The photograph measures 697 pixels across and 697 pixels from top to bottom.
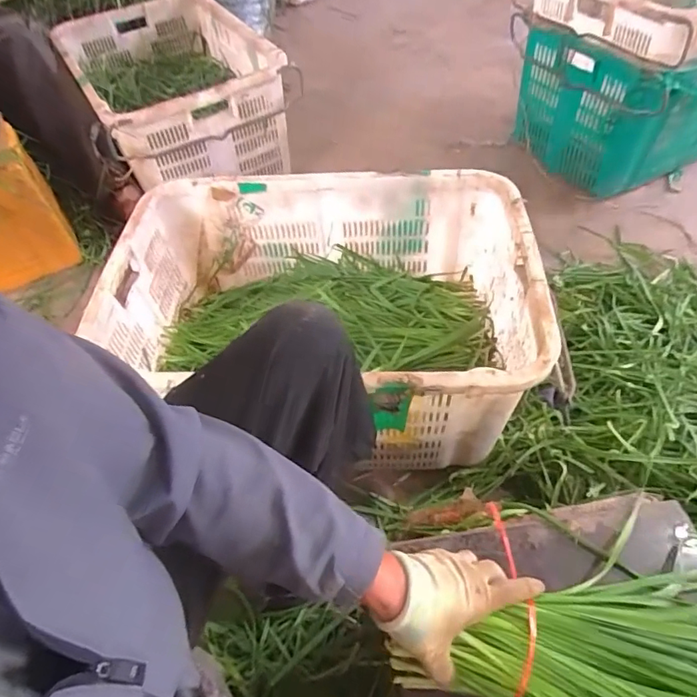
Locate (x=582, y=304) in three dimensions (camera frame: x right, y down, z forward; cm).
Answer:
(53.6, -10.2, 115.3)

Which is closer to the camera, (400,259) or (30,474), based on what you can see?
(30,474)

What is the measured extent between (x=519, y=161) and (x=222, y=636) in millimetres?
1448

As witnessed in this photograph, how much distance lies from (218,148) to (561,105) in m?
0.93

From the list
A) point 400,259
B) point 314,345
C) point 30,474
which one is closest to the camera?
point 30,474

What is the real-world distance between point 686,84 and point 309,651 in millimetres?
1395

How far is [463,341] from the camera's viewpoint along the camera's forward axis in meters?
0.92

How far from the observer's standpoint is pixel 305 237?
102.7 centimetres

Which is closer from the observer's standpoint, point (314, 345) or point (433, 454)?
point (314, 345)

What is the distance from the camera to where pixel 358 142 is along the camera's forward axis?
1615 mm

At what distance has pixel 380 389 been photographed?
25.53 inches

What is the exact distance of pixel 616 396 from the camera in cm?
90.8

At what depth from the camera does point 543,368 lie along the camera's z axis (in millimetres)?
641

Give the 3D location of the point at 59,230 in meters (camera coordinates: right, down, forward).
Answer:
(-0.728, -0.296, 1.266)

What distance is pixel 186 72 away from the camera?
1529 mm

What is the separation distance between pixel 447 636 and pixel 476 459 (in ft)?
1.52

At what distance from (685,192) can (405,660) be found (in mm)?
1497

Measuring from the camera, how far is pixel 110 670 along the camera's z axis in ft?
0.79

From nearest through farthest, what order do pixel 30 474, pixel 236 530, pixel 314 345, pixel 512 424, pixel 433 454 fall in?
pixel 30 474 < pixel 236 530 < pixel 314 345 < pixel 433 454 < pixel 512 424

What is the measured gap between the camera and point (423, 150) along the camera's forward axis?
5.333ft

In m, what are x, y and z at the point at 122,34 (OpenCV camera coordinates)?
(-0.671, -0.932, 1.495)

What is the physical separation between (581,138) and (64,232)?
1400 millimetres
